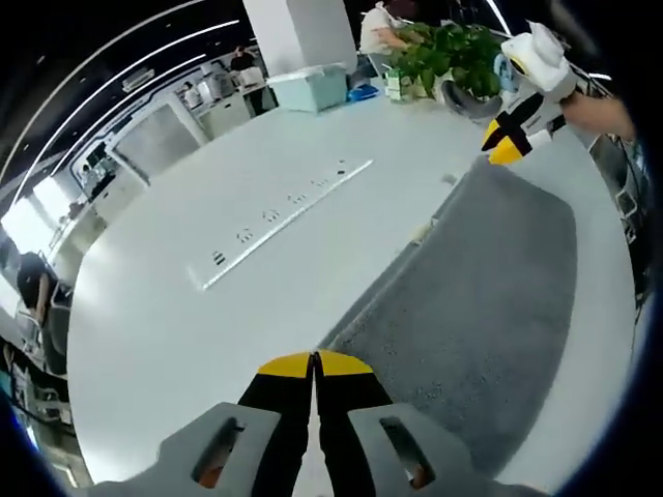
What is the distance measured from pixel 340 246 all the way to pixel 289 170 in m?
0.189

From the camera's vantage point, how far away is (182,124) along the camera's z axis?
61.1cm

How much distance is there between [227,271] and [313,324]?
11.8 cm

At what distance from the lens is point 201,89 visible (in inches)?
89.58

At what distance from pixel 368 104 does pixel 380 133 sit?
0.842ft

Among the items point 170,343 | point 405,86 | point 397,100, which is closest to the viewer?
point 170,343

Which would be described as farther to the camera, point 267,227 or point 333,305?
point 267,227

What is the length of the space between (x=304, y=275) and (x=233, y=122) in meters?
2.509

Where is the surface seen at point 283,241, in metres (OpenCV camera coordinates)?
(-0.043, -0.011, 0.237)

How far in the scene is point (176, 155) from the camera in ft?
2.425

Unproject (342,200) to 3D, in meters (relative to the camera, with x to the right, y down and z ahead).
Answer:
(0.024, -0.062, 0.259)

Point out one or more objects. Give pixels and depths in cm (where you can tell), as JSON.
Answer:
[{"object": "white tabletop", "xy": [207, 311], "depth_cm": 19.9}, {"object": "grey towel", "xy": [482, 300], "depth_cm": 14.2}, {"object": "pale blue storage bin", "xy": [311, 88], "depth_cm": 47.7}, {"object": "green potted plant", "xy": [451, 52]}]

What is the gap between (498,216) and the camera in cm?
18.8

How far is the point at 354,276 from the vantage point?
191 millimetres

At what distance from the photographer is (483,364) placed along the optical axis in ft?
0.369

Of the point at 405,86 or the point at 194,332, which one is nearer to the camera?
the point at 194,332

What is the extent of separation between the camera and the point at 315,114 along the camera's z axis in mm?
532

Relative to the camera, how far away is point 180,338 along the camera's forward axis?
18.3cm
